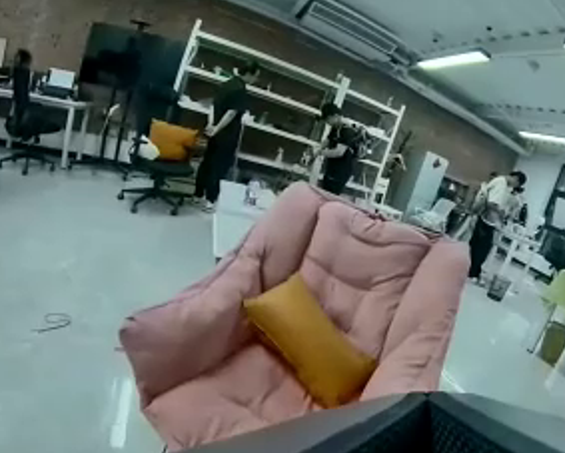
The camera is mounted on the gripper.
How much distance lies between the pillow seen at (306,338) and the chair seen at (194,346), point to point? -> 25.4 centimeters
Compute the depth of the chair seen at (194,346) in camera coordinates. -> 67.3 centimeters
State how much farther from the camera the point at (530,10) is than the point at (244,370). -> 104.7 centimeters
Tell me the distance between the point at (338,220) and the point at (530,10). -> 287.0 centimeters
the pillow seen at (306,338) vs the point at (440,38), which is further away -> The point at (440,38)
